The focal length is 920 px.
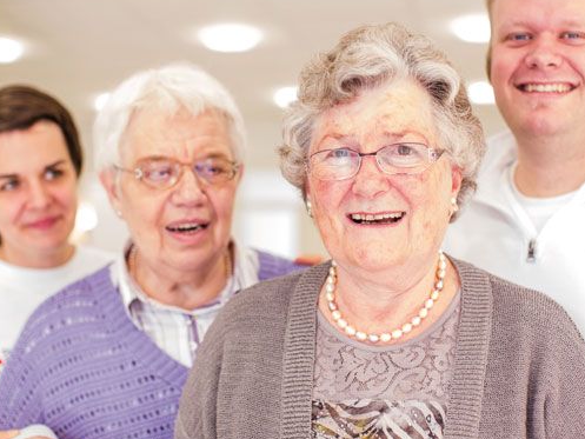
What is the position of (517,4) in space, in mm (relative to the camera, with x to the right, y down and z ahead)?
(529, -507, 2144)

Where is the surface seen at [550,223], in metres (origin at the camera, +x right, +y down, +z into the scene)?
(0.58, 0.01, 2.07)

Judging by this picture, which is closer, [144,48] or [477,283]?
[477,283]

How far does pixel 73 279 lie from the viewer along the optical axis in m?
2.75

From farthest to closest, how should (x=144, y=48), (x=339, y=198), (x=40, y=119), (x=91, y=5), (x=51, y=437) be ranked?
1. (x=144, y=48)
2. (x=91, y=5)
3. (x=40, y=119)
4. (x=51, y=437)
5. (x=339, y=198)

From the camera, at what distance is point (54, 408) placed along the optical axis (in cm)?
208

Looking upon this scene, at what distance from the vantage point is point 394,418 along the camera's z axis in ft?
5.07

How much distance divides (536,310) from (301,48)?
455 centimetres

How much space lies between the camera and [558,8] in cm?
207

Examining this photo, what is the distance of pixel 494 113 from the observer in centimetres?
807

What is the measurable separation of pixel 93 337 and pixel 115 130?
1.59 ft

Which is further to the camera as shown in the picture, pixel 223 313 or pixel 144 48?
pixel 144 48

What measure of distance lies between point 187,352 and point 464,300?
736 millimetres

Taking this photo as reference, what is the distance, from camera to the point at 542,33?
2108mm

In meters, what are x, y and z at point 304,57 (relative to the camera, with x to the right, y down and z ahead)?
(0.08, -1.10, 6.20)

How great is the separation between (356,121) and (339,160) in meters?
0.07

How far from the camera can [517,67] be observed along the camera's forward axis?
7.01 ft

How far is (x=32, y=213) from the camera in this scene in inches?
105

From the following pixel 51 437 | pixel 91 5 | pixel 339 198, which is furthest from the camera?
pixel 91 5

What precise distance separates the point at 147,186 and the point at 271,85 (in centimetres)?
519

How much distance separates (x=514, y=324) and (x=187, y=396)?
0.62 metres

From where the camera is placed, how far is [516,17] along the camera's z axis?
214cm

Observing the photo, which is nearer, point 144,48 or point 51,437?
point 51,437
